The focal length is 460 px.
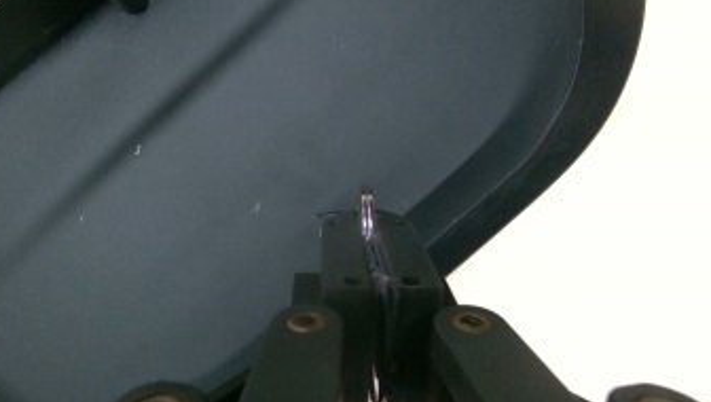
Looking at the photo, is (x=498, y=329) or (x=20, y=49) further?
(x=20, y=49)

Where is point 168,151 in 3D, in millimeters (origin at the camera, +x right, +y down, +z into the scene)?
(-70, -19, 167)

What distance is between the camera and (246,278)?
0.18m

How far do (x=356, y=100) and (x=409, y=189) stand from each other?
40mm

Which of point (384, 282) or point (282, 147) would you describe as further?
point (282, 147)

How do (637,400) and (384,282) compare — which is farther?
(384,282)

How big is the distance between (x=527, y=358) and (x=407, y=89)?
13.4 centimetres

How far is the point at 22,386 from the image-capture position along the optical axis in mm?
164

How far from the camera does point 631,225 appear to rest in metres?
0.20

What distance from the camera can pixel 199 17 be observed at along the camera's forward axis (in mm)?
166

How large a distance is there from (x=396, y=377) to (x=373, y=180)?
0.350ft

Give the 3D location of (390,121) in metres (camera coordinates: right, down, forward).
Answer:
(0.013, -0.031, 0.182)

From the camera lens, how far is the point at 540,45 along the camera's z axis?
0.627 ft

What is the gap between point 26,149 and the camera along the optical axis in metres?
0.16

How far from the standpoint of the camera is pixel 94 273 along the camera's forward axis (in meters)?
0.17

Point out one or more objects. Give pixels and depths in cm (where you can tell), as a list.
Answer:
- small thin metal ring [369, 214]
- tray floor [191, 178]: 16.9 cm

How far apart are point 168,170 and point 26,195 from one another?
0.05 meters

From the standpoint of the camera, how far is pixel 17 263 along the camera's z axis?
0.16 meters
